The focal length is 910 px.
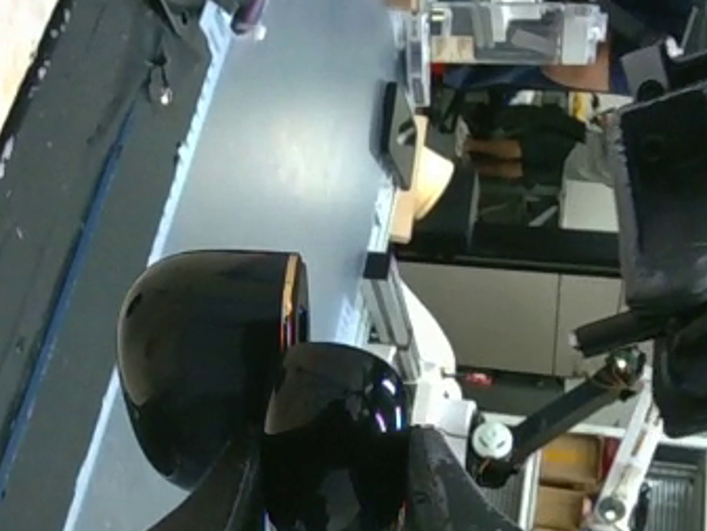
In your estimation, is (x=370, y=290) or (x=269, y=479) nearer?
(x=269, y=479)

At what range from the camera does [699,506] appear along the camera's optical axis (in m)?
3.940

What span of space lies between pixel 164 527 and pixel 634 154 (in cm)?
15.2

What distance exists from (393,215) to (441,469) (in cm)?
88.4

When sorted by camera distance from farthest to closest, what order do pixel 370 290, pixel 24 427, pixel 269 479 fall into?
pixel 370 290
pixel 24 427
pixel 269 479

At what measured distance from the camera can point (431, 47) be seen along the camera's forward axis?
104.1 centimetres

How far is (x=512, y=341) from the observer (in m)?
4.634

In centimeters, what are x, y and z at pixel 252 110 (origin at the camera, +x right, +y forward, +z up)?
(-6.2, 56.9, 9.5)

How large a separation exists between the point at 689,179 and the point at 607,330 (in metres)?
0.058

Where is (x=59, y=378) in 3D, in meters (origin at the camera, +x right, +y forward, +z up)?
(-0.123, 0.374, -0.047)

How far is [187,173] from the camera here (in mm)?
482

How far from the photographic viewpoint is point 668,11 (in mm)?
1461

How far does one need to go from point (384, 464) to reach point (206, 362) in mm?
32

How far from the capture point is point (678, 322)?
15.7cm

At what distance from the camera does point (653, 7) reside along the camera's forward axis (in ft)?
4.805

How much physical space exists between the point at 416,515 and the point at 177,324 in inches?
1.88

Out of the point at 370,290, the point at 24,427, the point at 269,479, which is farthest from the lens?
the point at 370,290

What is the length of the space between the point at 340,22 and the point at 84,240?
41.6 cm

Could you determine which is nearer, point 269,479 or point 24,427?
point 269,479

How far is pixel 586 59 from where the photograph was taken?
3.462ft

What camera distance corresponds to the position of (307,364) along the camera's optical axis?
129mm

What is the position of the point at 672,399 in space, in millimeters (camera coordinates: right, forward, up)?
(56, 160, -24)
